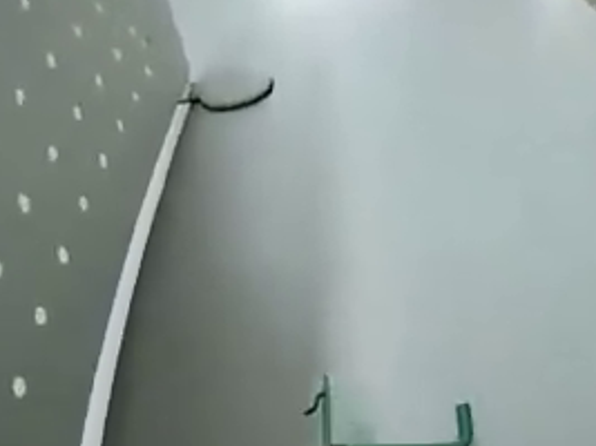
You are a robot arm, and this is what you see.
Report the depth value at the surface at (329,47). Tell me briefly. Depth: 13.2 inches.
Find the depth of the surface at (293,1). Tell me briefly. 16.5 inches or so.
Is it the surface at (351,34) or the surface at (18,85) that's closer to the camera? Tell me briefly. Pretty sure it's the surface at (18,85).
